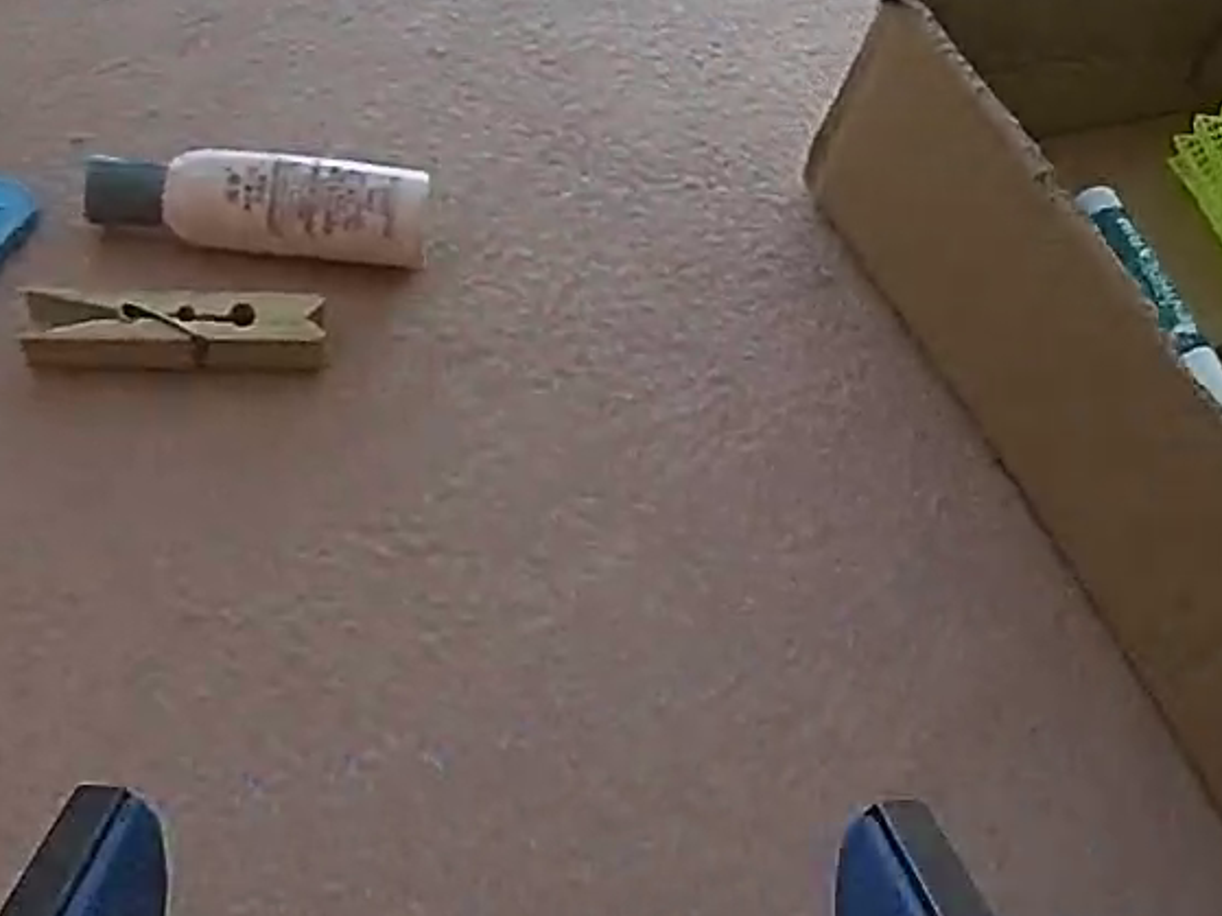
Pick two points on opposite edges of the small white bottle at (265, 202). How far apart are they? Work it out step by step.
Real size ≈ 7.2 cm
Opposite edges: (84, 185), (425, 218)
Size in the image = √((425 − 84)² + (218 − 185)²) = 343 px
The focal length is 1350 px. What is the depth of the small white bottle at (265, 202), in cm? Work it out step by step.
Distance = focal length × real size ÷ size in the image = 1350 × 7.2 ÷ 343 = 28.3 cm
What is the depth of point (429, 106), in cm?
31.8
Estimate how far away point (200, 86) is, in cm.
30.7
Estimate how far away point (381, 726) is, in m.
0.231
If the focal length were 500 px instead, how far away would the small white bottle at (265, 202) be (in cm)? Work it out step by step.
Distance = focal length × real size ÷ size in the image = 500 × 7.2 ÷ 343 = 10.5 cm
